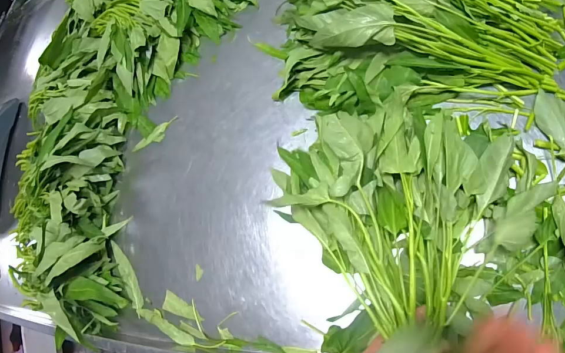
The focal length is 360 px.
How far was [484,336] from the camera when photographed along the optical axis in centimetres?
17.6

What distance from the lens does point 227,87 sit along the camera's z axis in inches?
23.13

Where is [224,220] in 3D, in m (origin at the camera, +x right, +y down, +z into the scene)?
(-0.088, 0.062, 0.533)

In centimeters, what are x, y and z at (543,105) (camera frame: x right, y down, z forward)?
(35.6, -12.4, 41.1)

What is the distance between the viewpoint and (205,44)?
0.636 metres

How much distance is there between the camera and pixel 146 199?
0.601 metres

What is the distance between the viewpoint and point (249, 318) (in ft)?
1.614

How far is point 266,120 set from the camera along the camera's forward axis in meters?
0.547

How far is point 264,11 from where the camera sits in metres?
0.612

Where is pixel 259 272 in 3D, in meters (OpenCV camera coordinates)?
(-0.035, 0.134, 0.499)

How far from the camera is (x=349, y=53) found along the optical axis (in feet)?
1.622

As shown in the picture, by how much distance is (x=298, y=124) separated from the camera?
530 mm
